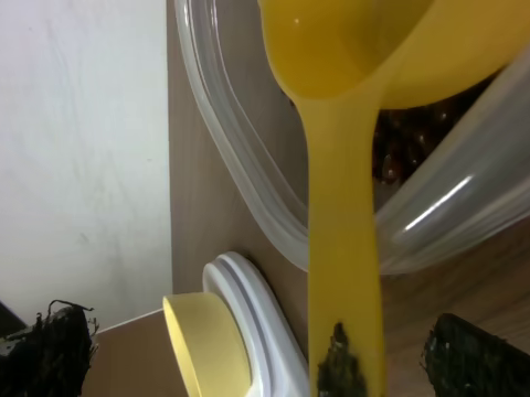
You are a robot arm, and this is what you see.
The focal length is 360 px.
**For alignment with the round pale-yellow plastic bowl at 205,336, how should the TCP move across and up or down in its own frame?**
left: 0.046 metres; down: 0.148 metres

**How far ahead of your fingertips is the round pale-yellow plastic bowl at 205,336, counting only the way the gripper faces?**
0.141 metres

